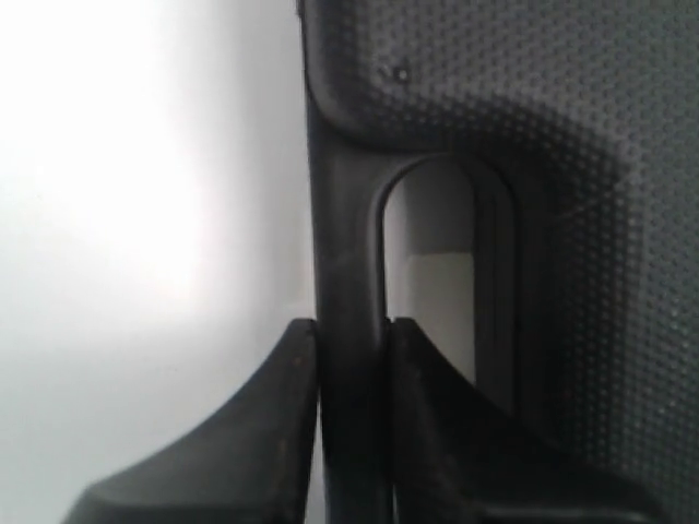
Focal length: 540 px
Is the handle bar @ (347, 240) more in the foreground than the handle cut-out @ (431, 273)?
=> yep
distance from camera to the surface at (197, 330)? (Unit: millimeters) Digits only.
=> 146
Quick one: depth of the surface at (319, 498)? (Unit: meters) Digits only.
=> 0.153
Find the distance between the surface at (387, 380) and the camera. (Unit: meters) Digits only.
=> 0.108
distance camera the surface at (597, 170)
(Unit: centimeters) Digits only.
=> 8.5
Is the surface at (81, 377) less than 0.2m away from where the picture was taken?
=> yep
